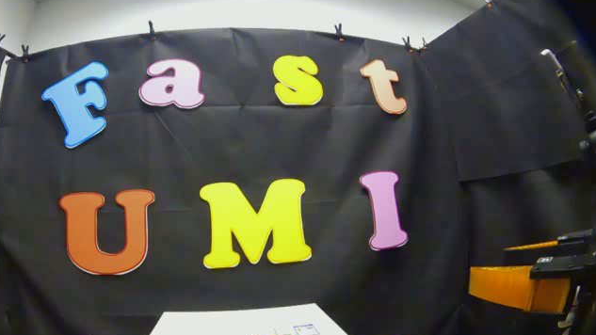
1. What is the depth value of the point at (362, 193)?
Around 1045 millimeters.
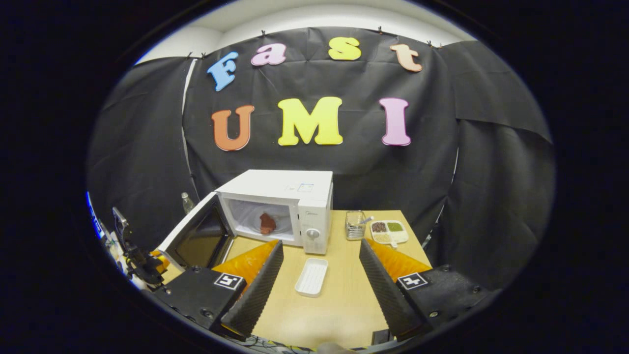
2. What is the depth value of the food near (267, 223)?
Around 639 millimeters.
